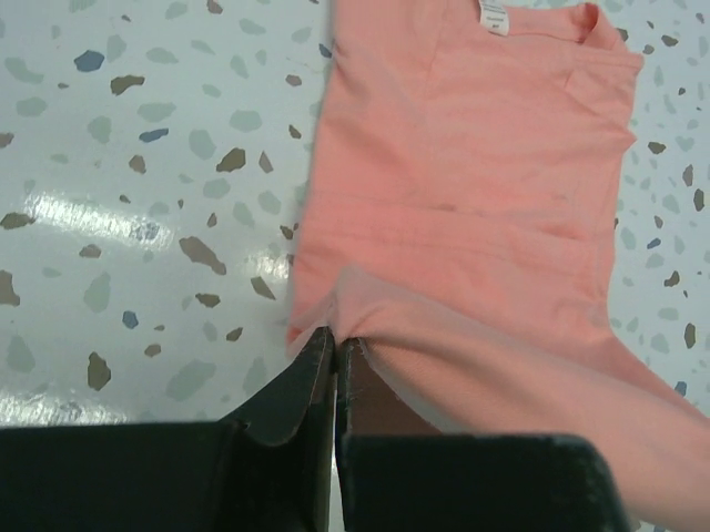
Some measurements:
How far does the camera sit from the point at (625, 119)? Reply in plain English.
348 mm, roughly.
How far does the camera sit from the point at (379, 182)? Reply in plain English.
273 mm, roughly.
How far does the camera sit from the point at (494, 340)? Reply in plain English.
156 mm, roughly.
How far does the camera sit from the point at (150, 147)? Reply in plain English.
249 mm, roughly.
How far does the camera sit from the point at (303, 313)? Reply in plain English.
246 mm, roughly.
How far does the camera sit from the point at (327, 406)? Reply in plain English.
90 mm, roughly.
